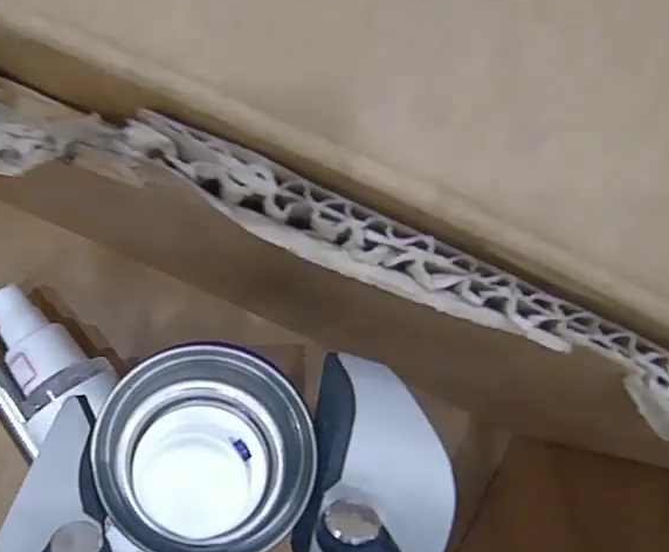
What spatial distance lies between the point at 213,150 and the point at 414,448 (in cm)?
6.1

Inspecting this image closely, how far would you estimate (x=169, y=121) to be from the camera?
0.090 meters

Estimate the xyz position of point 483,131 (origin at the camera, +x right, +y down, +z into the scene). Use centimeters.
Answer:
(2.2, -2.1, 9.3)

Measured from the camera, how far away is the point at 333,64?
91 millimetres

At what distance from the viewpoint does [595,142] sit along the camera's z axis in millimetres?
96

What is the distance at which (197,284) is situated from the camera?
233 millimetres

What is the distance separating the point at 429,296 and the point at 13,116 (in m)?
0.080

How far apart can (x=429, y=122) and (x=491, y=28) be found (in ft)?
0.058

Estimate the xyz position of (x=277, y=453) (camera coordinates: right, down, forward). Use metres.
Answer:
(-0.010, 0.032, 0.096)

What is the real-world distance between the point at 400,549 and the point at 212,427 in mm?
37

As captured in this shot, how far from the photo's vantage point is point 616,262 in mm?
93

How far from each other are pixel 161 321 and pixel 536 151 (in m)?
0.183

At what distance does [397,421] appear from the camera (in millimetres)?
102

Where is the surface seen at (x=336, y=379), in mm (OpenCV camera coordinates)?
(0, 22, 111)

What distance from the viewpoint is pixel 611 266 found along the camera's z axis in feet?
0.306

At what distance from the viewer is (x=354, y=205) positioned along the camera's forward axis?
0.093 meters

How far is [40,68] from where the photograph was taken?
0.303 feet

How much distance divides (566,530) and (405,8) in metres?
0.164
